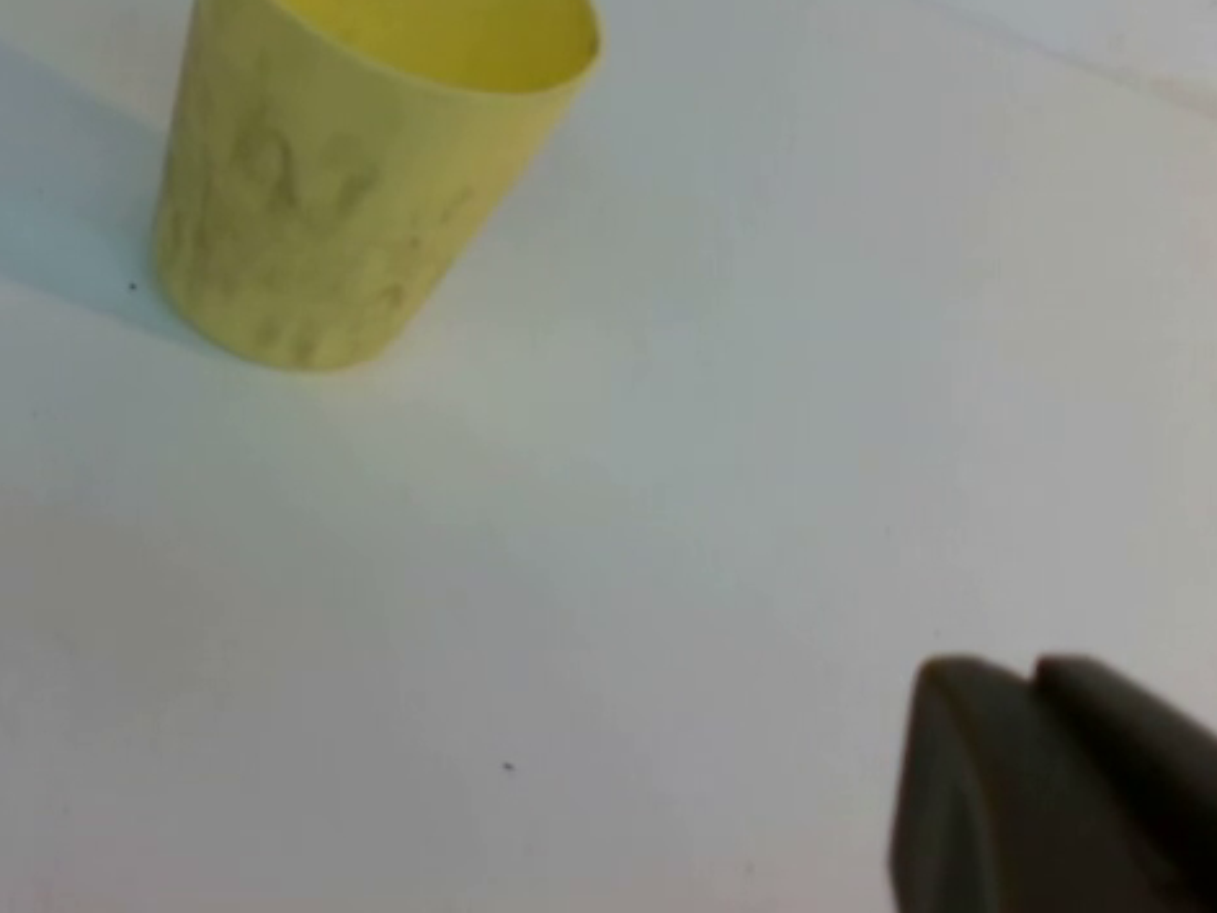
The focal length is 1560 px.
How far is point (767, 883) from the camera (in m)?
0.289
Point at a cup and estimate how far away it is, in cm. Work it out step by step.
Position in the image: (354, 114)
Opposite edges: (179, 79), (534, 155)
Apparent span = √((534 - 179)² + (155 - 79)²) = 363 px
Physical span ≈ 6.9 cm
Depth = focal length · physical span / apparent span = 1560 · 6.9 / 363 = 29.7 cm
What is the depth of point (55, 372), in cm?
30.7
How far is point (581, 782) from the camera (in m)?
0.288
